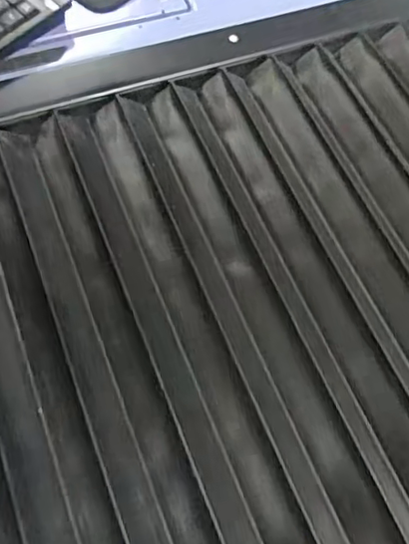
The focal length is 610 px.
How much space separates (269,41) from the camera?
50.7 centimetres

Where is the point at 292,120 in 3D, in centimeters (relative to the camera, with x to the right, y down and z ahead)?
(7.2, -12.6, 48.8)

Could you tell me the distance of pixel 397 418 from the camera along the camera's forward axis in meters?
0.415

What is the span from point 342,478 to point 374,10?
1.309ft

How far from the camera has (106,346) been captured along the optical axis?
405 millimetres

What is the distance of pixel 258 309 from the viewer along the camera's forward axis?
0.424 m

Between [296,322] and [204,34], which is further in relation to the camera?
[204,34]

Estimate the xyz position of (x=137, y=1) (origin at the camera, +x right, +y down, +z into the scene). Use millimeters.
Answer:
(-59, -240, 503)

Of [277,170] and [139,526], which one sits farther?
[277,170]

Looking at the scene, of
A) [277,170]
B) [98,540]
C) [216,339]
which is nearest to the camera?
[98,540]

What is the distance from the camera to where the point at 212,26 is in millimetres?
502

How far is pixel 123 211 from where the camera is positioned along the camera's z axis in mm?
436

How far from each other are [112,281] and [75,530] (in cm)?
14.6

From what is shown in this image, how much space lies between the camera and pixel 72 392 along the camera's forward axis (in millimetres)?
392

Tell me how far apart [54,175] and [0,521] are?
221 mm

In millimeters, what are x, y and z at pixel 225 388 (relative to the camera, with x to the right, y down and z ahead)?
(13, 70, 404)

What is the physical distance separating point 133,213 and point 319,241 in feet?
0.452

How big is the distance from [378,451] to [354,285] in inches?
4.20

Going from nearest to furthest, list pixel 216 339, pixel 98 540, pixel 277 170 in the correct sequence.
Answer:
pixel 98 540 → pixel 216 339 → pixel 277 170

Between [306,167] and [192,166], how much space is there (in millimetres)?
91

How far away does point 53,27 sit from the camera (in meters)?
0.471

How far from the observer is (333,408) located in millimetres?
410

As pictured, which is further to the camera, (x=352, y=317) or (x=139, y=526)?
(x=352, y=317)
